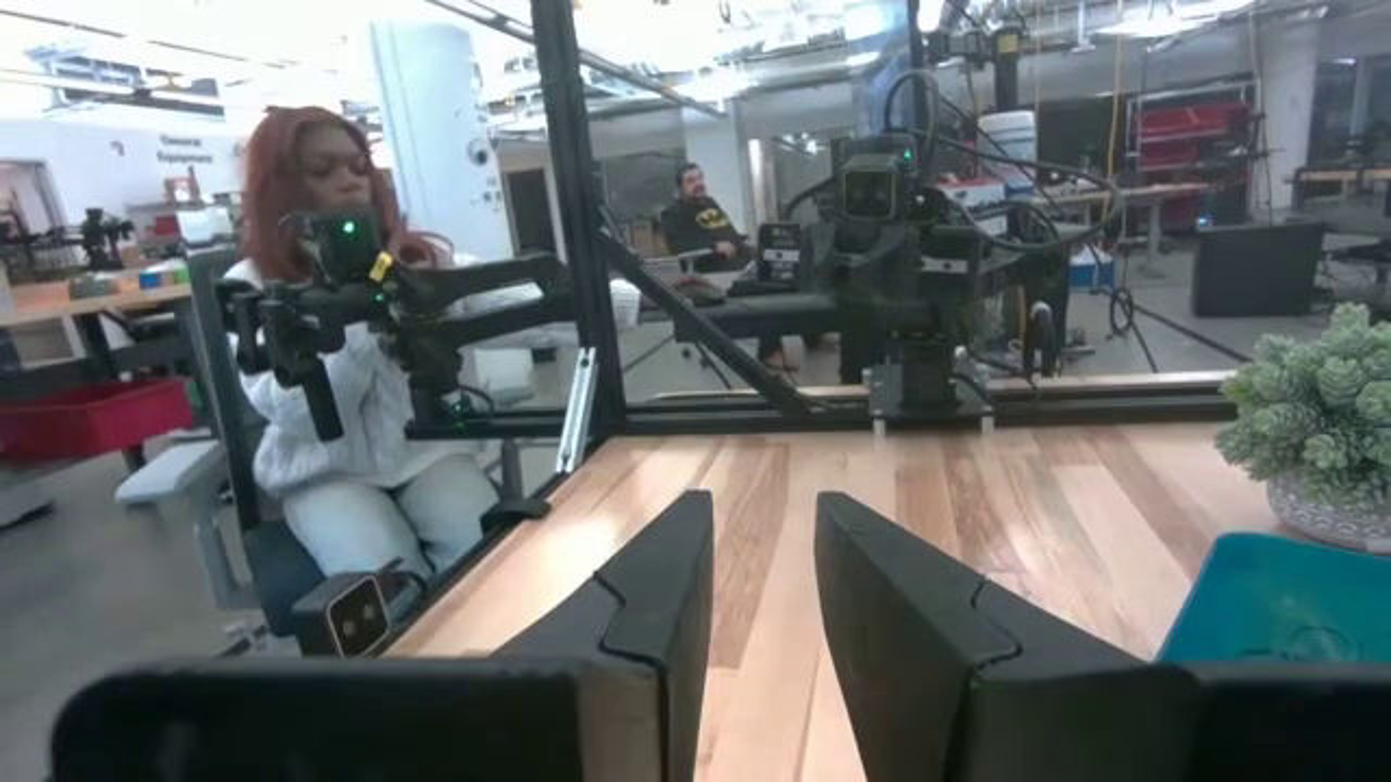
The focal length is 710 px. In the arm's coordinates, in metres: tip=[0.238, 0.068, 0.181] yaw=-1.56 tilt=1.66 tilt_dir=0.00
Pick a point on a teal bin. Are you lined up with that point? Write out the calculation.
Teal bin: at (1287, 604)
Going straight down, the gripper lands: below the picture
Gap right in the picture ≈ 0.263 m
Gap up in the picture ≈ 0.196 m
Picture right, in the arm's axes = (cos(yaw), sin(yaw)) = (cos(-1.56), sin(-1.56)) = (0.011, -1.000)
Picture up, in the arm's axes = (-sin(yaw), cos(yaw)) = (1.000, 0.011)
Move = gap right × picture right + gap up × picture up = 0.263 × (0.011, -1.000) + 0.196 × (1.000, 0.011) = (0.199, -0.261) m
New position = tip + move = (0.238, 0.068) + (0.199, -0.261) = (0.437, -0.193) m
Distance to move = √(0.199² + (-0.261)²) = 0.328 m
Lined up (within 0.02 m)? 0.328 ≥ 0.02, so no
